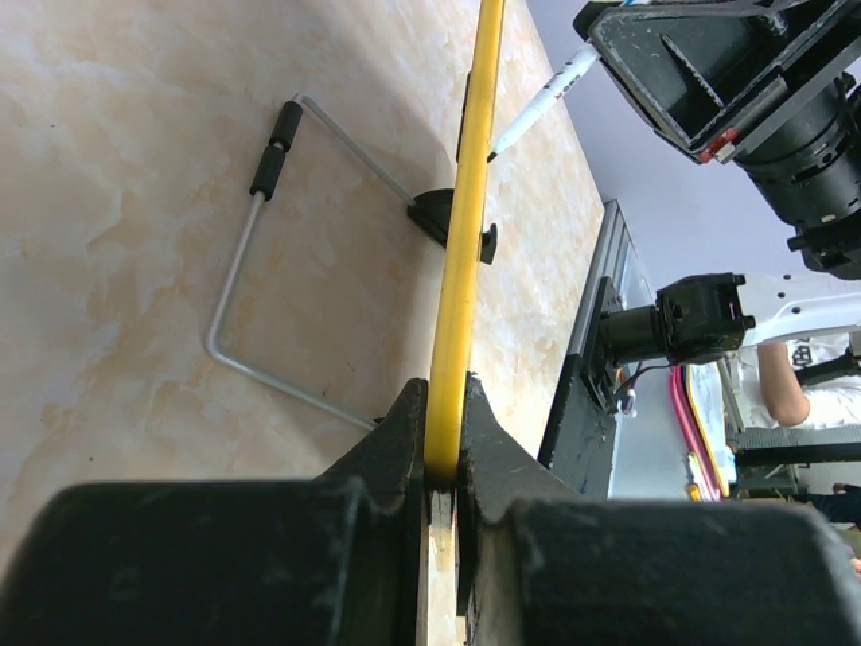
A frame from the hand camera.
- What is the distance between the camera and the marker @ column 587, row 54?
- The depth is 251mm.
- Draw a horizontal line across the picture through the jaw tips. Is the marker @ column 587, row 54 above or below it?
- In the picture, the marker @ column 587, row 54 is above the jaw tips.
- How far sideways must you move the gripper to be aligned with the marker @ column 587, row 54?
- For the marker @ column 587, row 54: 69mm right.
